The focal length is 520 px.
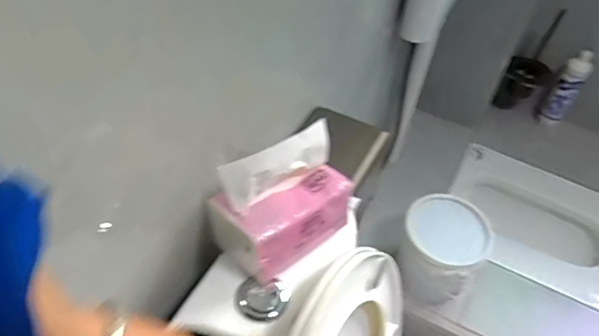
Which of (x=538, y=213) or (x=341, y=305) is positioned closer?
(x=341, y=305)

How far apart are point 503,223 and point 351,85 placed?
78.2 cm

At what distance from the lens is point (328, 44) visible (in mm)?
1265

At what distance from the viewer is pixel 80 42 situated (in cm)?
64.3

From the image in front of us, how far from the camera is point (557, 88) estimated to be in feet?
5.856

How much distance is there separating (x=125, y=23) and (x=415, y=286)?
950mm

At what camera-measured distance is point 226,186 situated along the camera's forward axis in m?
0.550

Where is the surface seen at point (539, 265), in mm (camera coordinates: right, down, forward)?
(667, 271, 1430)

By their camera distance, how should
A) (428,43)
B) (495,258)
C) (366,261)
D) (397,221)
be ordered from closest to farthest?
(366,261), (428,43), (495,258), (397,221)

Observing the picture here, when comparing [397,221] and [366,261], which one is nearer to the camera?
[366,261]

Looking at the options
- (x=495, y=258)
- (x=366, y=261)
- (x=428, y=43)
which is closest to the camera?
(x=366, y=261)

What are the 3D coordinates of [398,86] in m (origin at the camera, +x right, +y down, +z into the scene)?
(0.246, -0.204, 1.291)

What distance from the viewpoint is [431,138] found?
5.452ft

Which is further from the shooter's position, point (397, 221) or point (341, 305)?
point (397, 221)

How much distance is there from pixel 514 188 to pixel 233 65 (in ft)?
3.233

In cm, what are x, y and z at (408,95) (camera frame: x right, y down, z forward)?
(28.2, -18.9, 134.5)

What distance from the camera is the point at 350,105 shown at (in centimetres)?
141.4

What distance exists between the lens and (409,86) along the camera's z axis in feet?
4.340

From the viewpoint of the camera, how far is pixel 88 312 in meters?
0.237

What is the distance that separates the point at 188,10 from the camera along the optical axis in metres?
1.464

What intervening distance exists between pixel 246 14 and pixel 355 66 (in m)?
0.330

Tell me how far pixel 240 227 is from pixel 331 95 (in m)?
0.905

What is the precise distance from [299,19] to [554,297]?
97.8cm
